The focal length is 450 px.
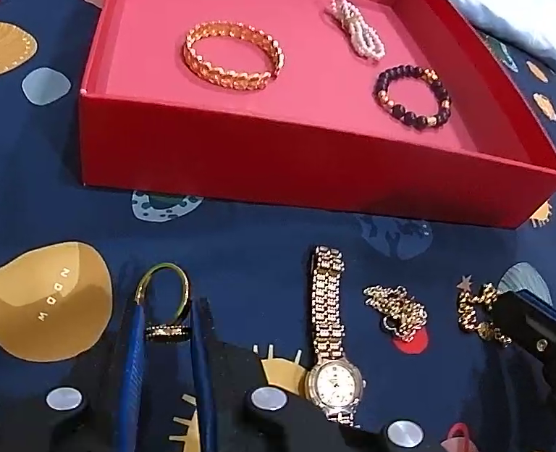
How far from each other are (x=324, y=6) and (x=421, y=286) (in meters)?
0.238

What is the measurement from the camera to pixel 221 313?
16.1cm

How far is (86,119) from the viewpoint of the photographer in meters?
0.138

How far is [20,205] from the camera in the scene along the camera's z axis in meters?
0.154

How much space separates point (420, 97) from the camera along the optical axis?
289mm

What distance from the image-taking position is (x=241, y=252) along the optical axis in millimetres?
176

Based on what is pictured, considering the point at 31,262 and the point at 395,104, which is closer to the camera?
the point at 31,262

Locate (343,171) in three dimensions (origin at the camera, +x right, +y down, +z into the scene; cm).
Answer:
(2.7, -2.2, 17.9)

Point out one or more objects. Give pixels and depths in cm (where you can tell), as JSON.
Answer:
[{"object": "gold watch", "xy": [332, 336], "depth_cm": 17.1}, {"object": "gold bangle", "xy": [232, 55]}, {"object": "red tray", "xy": [281, 169], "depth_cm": 17.4}, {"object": "dark bead bracelet", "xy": [413, 98]}]

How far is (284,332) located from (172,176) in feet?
0.243

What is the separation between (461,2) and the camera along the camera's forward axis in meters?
0.398

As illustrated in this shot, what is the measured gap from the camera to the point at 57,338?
132 millimetres

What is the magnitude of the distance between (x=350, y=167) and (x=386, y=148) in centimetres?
1.7

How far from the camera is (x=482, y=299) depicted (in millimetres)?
210

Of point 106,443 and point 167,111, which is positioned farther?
point 167,111

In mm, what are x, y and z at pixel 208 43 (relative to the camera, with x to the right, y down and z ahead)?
(-38, -109, 249)

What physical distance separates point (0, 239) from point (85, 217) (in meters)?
0.035
